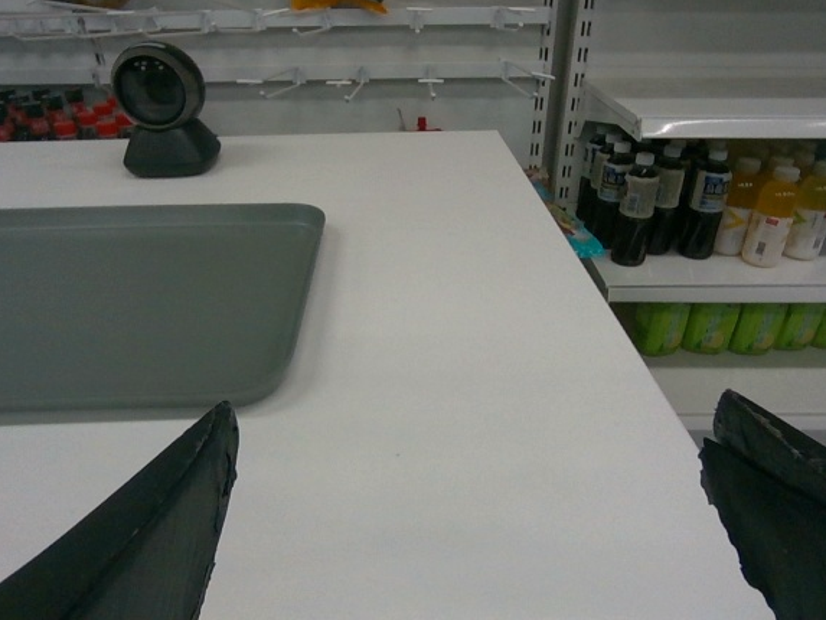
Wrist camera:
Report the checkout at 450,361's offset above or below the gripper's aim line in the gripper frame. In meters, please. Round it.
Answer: down 0.15m
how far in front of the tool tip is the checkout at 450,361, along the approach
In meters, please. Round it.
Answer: 0.21m
